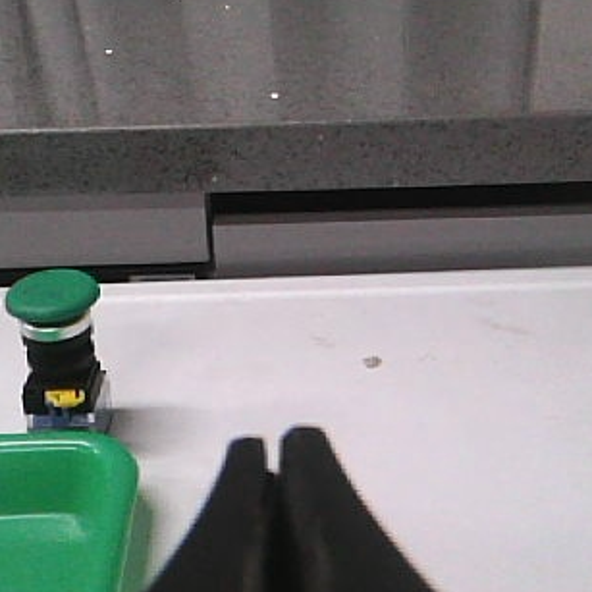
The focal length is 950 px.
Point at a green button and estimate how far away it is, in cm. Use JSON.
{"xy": [49, 297], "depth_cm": 39.2}
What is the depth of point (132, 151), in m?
0.52
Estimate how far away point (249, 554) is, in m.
0.09
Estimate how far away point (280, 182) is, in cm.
52.4
